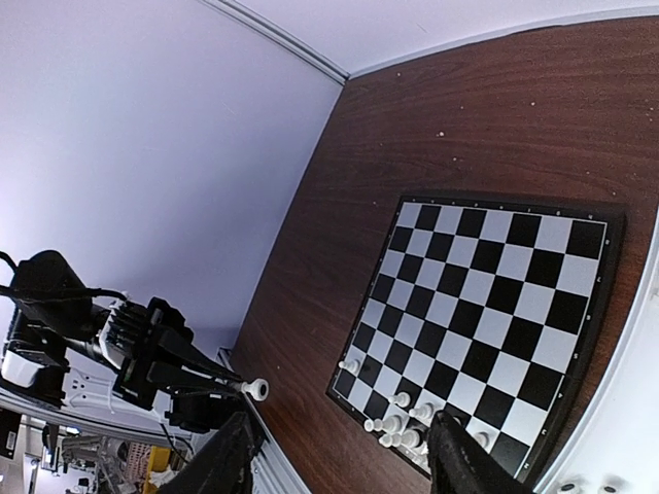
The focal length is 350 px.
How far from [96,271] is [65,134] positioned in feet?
0.919

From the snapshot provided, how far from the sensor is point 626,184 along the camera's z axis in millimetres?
232

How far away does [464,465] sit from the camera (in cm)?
6.3

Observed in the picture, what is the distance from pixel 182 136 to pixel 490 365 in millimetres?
666

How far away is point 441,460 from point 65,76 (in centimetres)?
79.3

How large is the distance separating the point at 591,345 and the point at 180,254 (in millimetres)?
697

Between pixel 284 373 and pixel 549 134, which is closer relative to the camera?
pixel 549 134

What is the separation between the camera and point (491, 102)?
0.391m

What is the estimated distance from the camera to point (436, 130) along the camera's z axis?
46.0 cm

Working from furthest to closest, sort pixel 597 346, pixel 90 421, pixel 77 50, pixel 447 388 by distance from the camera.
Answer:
pixel 90 421 → pixel 77 50 → pixel 447 388 → pixel 597 346

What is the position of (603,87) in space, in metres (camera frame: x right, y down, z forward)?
(0.283, -0.164, 0.266)

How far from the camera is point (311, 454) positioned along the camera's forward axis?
42.7 cm

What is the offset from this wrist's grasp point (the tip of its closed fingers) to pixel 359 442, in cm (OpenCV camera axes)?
(2.8, 18.4, 28.3)

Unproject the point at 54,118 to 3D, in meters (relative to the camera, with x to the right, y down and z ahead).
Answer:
(-0.545, -0.243, 0.496)

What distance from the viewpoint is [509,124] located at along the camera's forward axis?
361 mm

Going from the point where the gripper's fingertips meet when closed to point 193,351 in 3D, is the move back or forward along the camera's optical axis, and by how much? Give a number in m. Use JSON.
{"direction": "forward", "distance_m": 0.184}

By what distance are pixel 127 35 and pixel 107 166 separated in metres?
0.277

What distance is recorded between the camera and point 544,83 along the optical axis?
33.2cm

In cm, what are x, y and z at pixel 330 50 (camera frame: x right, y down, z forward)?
(-1.1, -44.0, 71.4)

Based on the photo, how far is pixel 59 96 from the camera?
0.491 meters

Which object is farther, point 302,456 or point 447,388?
point 302,456

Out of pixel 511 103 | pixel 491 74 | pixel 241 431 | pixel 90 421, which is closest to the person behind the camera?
pixel 241 431

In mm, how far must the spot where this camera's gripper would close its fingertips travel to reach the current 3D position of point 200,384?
221

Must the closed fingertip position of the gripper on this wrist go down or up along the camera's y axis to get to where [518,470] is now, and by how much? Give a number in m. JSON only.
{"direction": "down", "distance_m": 0.128}

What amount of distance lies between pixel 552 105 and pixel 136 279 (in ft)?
2.475

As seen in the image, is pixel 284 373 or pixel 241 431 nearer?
pixel 241 431

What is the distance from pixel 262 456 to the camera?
1.677 ft
